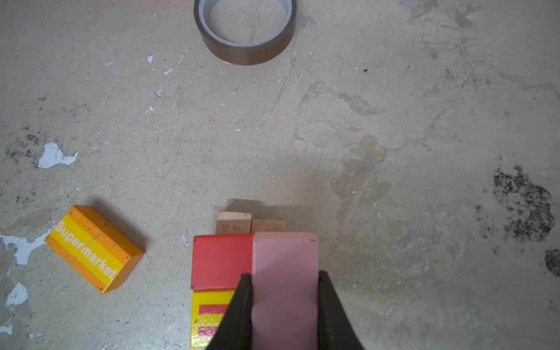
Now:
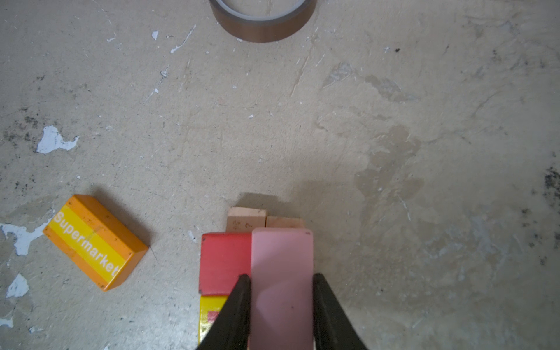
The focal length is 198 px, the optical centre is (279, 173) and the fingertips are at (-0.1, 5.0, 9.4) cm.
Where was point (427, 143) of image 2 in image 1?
[393, 151]
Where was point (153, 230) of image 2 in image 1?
[148, 236]
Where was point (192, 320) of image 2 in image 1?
[185, 319]
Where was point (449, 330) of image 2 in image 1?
[417, 315]
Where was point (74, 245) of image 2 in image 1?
[74, 252]
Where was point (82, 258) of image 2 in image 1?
[81, 263]
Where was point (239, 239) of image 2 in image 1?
[228, 240]
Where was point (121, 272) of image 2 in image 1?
[118, 275]
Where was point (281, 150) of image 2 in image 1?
[265, 160]
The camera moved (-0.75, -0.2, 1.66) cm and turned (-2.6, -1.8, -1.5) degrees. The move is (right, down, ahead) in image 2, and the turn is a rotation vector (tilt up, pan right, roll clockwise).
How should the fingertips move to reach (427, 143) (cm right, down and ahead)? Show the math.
In image 1: (393, 151)
Lens distortion: small
Corrected for the turn = (393, 151) rotated by (2.6, 1.8, 1.5) degrees = (403, 145)
Disparity in x = 403 - 427 = -24 px
Pixels from centre = 403 - 279 = 124 px
Depth = (focal length × move right - pixels from centre × move ahead) / disparity = (198 × (-0.75) - 124 × 1.66) / (-24) = (-148.5 - 205.84) / (-24) = -354.34 / (-24) = 14.8 cm
Right of the camera = (x - centre x) × depth / focal length = (427 - 279) × 14.8 / 198 = 11.1 cm
Down from the camera = (y - centre y) × depth / focal length = (143 - 173) × 14.8 / 198 = -2.2 cm
Offset = (right, down, depth) - fingertips = (11.1, -2.2, 14.8) - (-0.1, 5.0, 9.4) = (11.2, -7.2, 5.4) cm
Would the fingertips close on that exact spot? no
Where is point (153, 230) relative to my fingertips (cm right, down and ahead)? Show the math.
In image 1: (148, 236)
Lens distortion: small
Corrected for the turn = (148, 236) rotated by (2.6, 1.8, 1.5) degrees = (157, 222)
Disparity in y = 222 - 230 = -8 px, too small to triangulate
Depth by eye ≈ 13.9 cm
Right of the camera ≈ -8.9 cm
Down from the camera ≈ 3.8 cm
Offset = (right, down, depth) - fingertips = (-8.9, 3.8, 13.9) - (-0.1, 5.0, 9.4) = (-8.8, -1.2, 4.5) cm
Would the fingertips close on that exact spot? no
